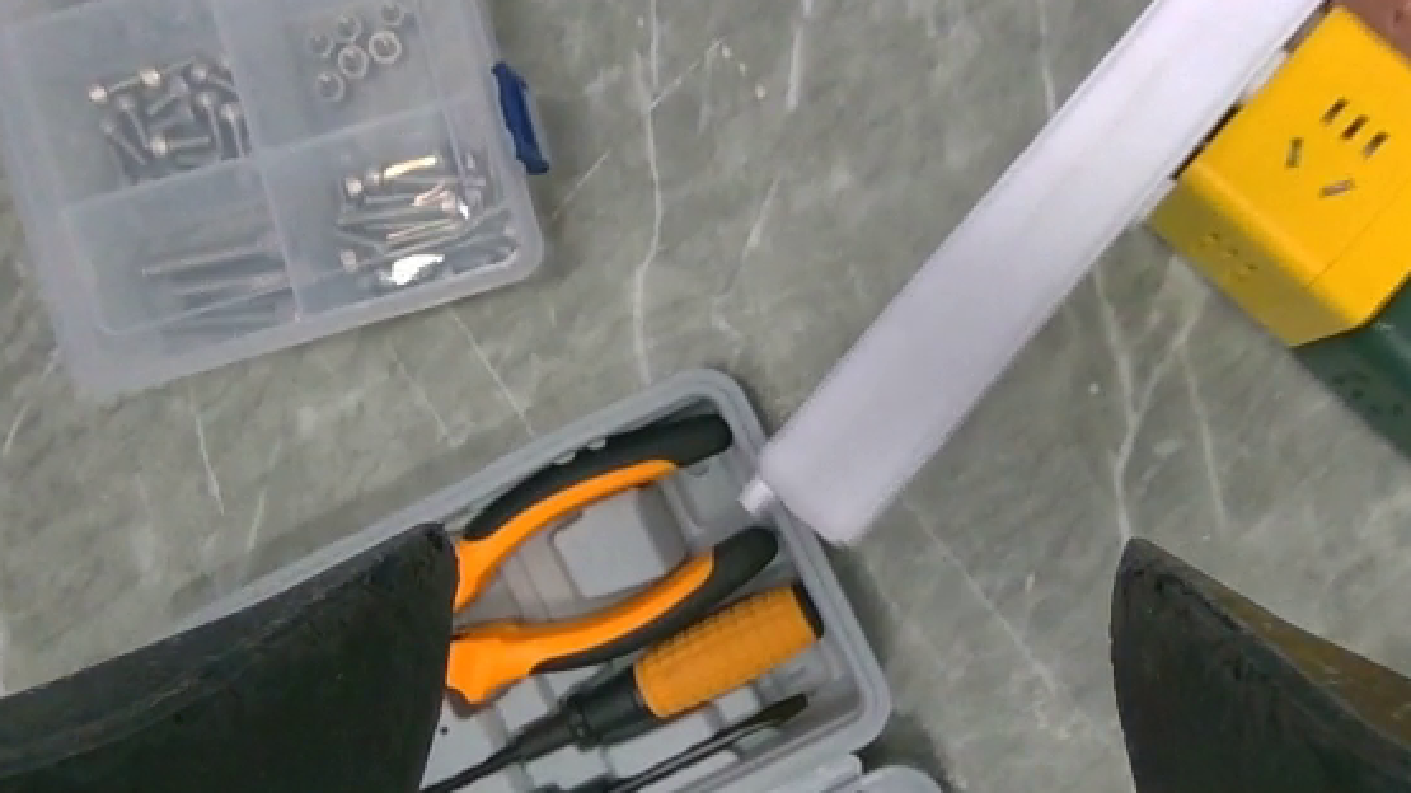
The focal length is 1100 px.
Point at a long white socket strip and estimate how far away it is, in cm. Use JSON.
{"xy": [1089, 176], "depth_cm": 25.6}
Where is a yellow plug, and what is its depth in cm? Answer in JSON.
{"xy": [1328, 189], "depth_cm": 26.9}
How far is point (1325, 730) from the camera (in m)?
0.084
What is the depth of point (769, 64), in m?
0.336
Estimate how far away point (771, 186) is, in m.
0.337
